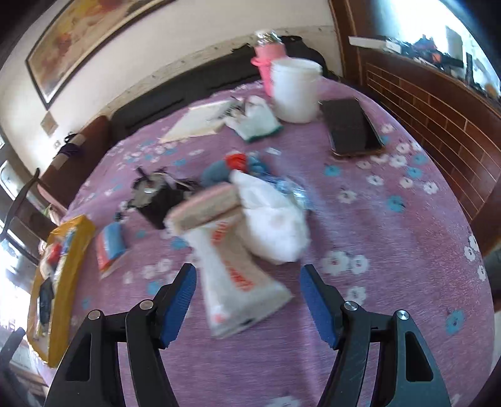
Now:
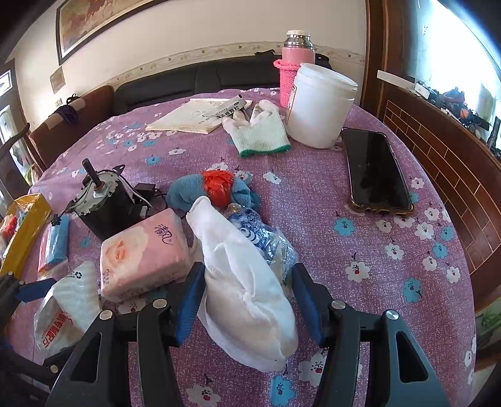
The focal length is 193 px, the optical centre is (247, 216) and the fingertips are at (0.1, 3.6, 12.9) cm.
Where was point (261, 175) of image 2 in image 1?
[265, 151]
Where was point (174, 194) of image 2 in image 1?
[207, 178]
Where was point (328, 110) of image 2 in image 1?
[302, 92]
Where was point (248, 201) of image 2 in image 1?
[261, 169]
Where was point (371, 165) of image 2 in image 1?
[346, 124]
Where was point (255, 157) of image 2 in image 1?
[258, 140]
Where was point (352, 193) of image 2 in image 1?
[334, 148]
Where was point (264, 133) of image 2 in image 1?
[260, 121]
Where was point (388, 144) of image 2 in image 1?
[359, 104]
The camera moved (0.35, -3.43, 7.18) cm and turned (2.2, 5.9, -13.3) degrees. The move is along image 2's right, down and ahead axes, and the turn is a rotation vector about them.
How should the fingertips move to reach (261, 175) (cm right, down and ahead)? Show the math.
Same point in image 1: (265, 151)
Lens distortion: too large to triangulate
Depth ≈ 19.9 cm
Right of the camera = (x - centre x) · depth / focal length = (261 - 247) · 19.9 / 193 = 1.4 cm
Down from the camera = (y - centre y) · depth / focal length = (175 - 216) · 19.9 / 193 = -4.2 cm
From the fingertips = (right, down, depth) - fingertips = (1.4, -4.2, 19.9) - (0.1, 3.6, 12.9) = (1.3, -7.8, 7.0) cm
Would the fingertips close on that exact spot? no
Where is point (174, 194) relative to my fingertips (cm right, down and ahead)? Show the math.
Same point in image 1: (207, 178)
Lens distortion: too large to triangulate
Depth ≈ 17.0 cm
Right of the camera ≈ -6.8 cm
Down from the camera ≈ -2.0 cm
From the fingertips = (right, down, depth) - fingertips = (-6.8, -2.0, 17.0) - (0.1, 3.6, 12.9) = (-6.9, -5.6, 4.1) cm
Would the fingertips close on that exact spot? no
